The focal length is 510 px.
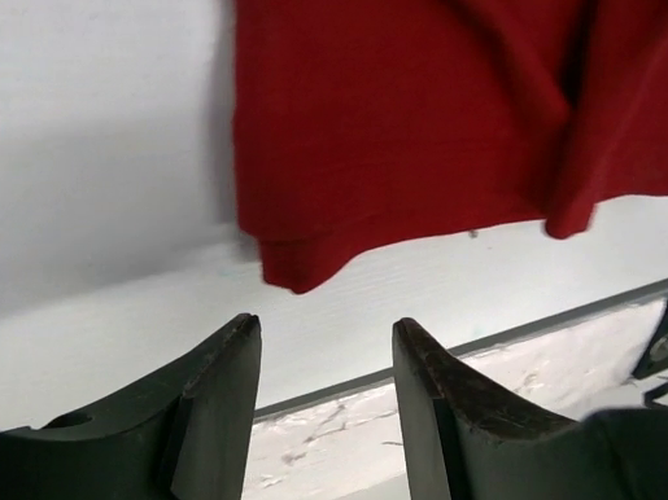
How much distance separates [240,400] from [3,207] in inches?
3.19

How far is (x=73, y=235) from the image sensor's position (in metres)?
0.146

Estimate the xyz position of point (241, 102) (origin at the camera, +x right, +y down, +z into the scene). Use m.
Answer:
(-0.025, -0.040, 0.140)

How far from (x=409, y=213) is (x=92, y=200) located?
0.103 m

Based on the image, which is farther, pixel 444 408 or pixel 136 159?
pixel 136 159

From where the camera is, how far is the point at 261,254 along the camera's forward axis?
0.542 feet

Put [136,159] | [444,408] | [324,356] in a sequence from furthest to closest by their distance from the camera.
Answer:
[324,356]
[136,159]
[444,408]

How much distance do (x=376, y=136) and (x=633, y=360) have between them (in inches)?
12.04

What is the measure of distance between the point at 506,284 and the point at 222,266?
0.144m

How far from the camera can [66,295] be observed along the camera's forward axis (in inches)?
6.08

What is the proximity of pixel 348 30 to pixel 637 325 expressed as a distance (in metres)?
0.294

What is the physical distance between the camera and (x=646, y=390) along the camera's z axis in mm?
390

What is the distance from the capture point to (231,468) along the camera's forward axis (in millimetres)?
112

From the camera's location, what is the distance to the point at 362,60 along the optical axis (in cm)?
14.9

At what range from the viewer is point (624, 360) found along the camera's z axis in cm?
35.0

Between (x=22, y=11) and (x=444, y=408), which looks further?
(x=22, y=11)

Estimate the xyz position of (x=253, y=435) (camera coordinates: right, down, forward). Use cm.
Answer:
(-3.6, 8.3, 22.4)

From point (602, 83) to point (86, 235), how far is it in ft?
0.548

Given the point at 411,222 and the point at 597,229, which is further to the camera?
the point at 597,229

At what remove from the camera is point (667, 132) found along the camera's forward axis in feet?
0.728

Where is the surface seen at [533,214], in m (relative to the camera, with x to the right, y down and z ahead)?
(0.082, -0.015, 0.206)

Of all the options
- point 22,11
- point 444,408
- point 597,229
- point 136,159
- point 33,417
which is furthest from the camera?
point 597,229

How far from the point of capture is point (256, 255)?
0.579ft
